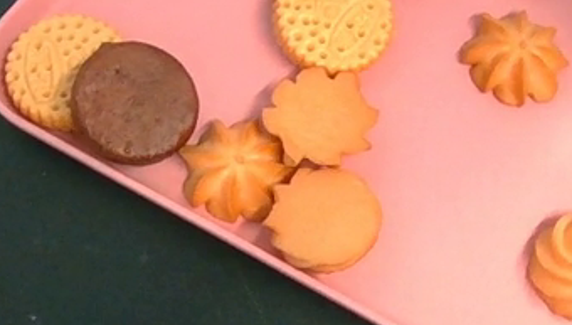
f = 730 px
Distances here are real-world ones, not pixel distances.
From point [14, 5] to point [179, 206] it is 0.11 metres.
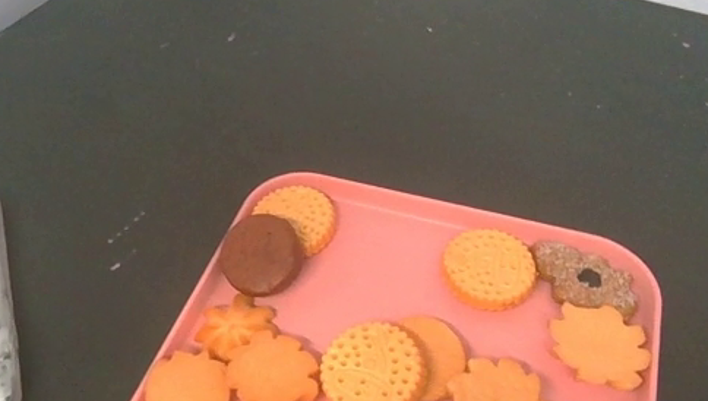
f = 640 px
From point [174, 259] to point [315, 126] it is 0.13 metres.
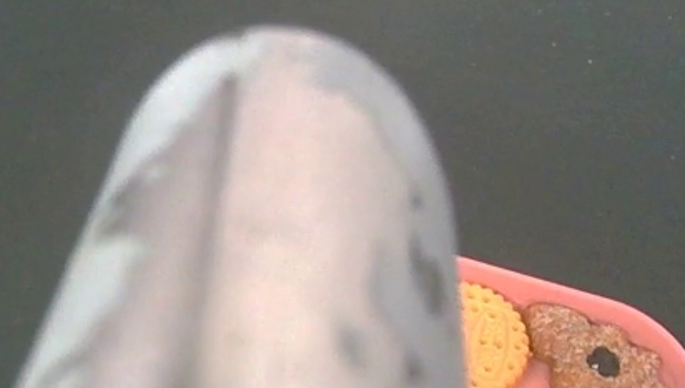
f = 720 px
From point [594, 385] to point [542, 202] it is 0.09 metres.
